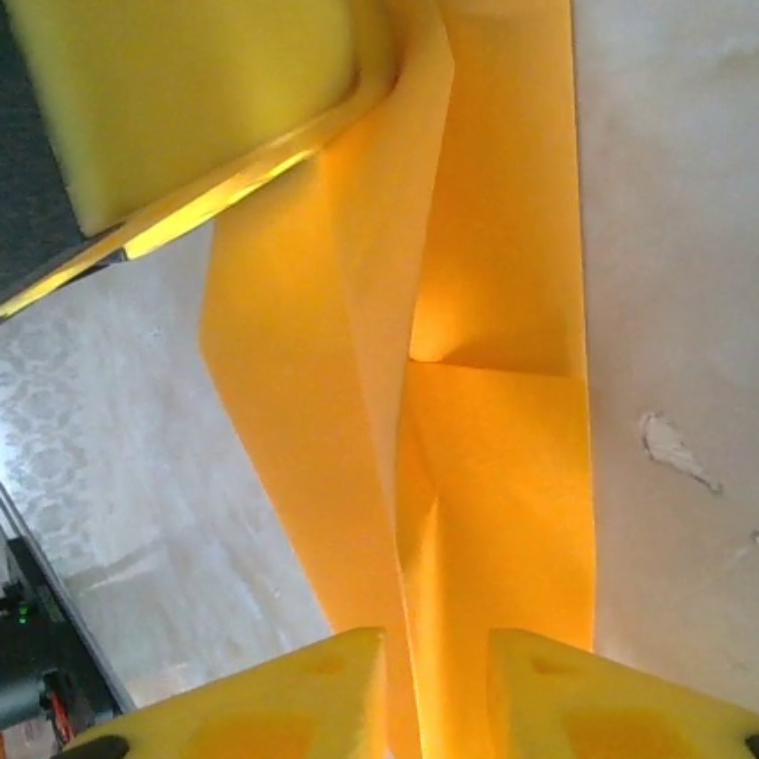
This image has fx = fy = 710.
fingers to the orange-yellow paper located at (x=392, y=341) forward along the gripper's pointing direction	0.050 metres
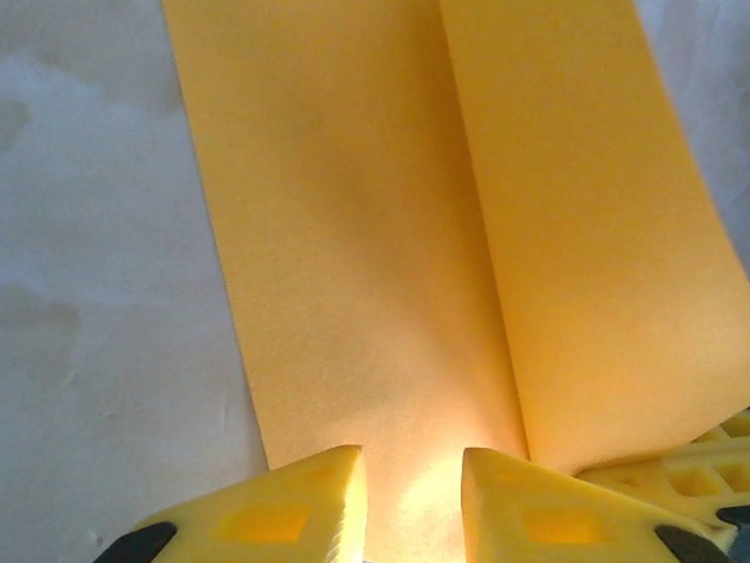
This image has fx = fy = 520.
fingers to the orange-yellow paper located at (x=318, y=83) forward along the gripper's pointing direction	0.019 metres
